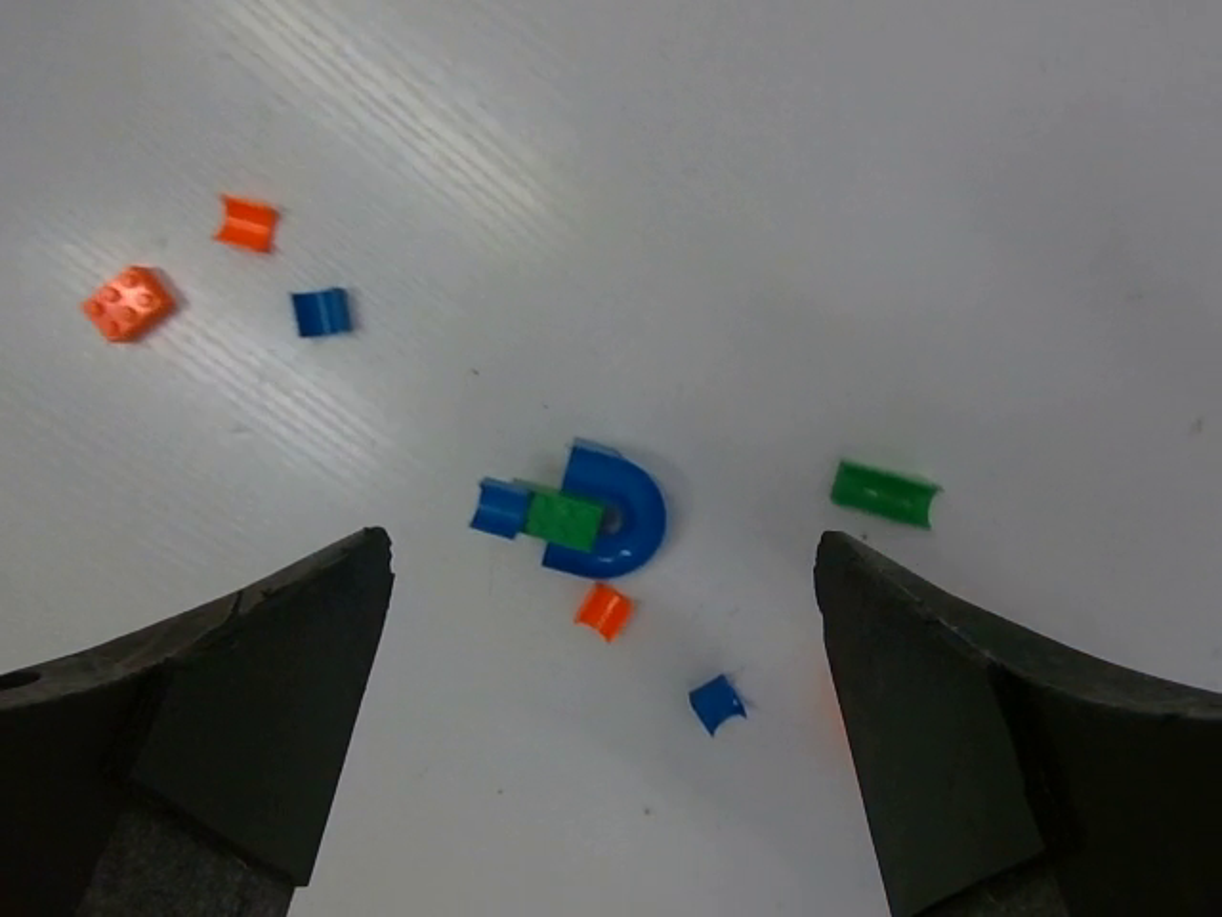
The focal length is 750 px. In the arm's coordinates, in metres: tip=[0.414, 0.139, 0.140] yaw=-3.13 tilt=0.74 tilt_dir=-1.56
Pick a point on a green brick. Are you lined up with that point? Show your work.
Green brick: at (566, 520)
Spot straight below the gripper: (613, 465)
Gap right in the image ≈ -0.015 m
Gap up in the image ≈ -0.017 m
Image right, in the arm's axes = (cos(yaw), sin(yaw)) = (cos(-3.13), sin(-3.13)) = (-1.000, -0.012)
Image up, in the arm's axes = (-sin(yaw), cos(yaw)) = (0.012, -1.000)
Move = gap right × image right + gap up × image up = -0.015 × (-1.000, -0.012) + (-0.017) × (0.012, -1.000) = (0.015, 0.017) m
Goal = tip + move = (0.414, 0.139) + (0.015, 0.017) = (0.429, 0.156) m
Distance to move = √(0.015² + 0.017²) = 0.023 m
Lined up (within 0.02 m)? 0.023 ≥ 0.02, so no
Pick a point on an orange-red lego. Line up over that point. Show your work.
Orange-red lego: at (134, 300)
Spot straight below the gripper: (613, 465)
Gap right in the image ≈ -0.166 m
Gap up in the image ≈ 0.057 m
Image right, in the arm's axes = (cos(yaw), sin(yaw)) = (cos(-3.13), sin(-3.13)) = (-1.000, -0.012)
Image up, in the arm's axes = (-sin(yaw), cos(yaw)) = (0.012, -1.000)
Move = gap right × image right + gap up × image up = -0.166 × (-1.000, -0.012) + 0.057 × (0.012, -1.000) = (0.167, -0.055) m
Goal = tip + move = (0.414, 0.139) + (0.167, -0.055) = (0.581, 0.084) m
Distance to move = √(0.167² + (-0.055)²) = 0.176 m
Lined up to begin with (within 0.02 m)? 0.176 ≥ 0.02, so no
